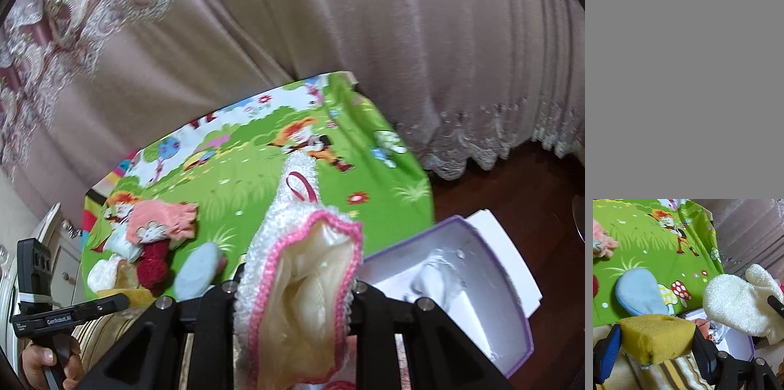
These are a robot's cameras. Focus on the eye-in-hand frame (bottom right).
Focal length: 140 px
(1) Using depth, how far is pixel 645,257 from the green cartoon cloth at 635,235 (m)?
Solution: 0.082
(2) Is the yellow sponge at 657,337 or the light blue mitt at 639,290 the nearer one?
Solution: yellow sponge
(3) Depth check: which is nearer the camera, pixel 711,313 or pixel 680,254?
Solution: pixel 711,313
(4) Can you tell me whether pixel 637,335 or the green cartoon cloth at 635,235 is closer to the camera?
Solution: pixel 637,335
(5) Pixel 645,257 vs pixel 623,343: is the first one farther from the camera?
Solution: yep
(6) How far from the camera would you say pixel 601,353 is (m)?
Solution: 0.064
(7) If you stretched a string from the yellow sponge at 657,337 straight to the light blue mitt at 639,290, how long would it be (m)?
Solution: 0.152
